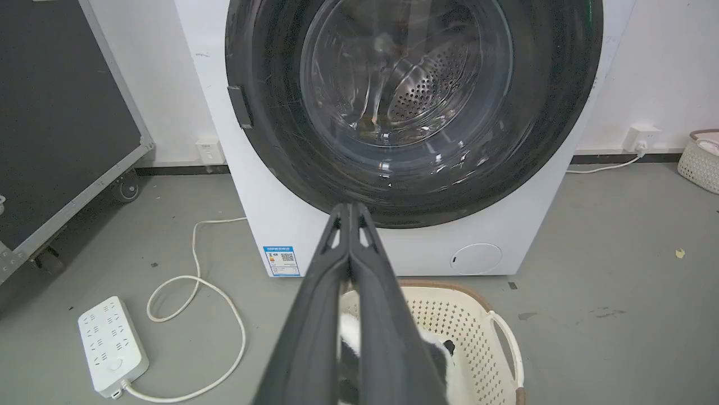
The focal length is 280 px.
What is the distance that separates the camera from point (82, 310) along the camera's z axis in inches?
26.28

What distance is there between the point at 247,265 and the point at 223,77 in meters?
0.522

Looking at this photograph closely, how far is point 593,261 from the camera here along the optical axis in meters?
0.704

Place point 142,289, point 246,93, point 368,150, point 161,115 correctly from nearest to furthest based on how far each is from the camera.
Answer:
point 246,93, point 368,150, point 142,289, point 161,115

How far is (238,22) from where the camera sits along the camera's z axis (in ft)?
1.091

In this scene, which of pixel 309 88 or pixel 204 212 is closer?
pixel 309 88

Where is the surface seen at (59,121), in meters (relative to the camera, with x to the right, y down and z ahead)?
(-0.843, -0.212, 0.734)

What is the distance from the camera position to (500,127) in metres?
0.409

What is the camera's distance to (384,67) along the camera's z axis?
42.3cm

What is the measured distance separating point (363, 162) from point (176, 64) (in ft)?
2.739

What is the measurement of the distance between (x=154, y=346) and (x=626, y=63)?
1.543 m

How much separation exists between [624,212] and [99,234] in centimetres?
172.7

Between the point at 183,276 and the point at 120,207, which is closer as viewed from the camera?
the point at 183,276

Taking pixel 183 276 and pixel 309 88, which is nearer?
pixel 309 88

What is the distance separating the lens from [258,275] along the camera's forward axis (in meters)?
0.721

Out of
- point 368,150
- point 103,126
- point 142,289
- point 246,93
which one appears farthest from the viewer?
point 103,126

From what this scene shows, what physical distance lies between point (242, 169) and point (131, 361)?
1.516 ft

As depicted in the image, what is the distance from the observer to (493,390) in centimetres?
41.4

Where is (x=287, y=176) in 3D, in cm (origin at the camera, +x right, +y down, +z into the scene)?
(-11.6, -3.3, 45.9)

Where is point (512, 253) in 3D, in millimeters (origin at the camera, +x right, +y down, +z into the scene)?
(344, 128, 605)

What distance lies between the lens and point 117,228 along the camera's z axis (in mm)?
921

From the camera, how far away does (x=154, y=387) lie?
0.519m

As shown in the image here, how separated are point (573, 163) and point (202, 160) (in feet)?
4.877
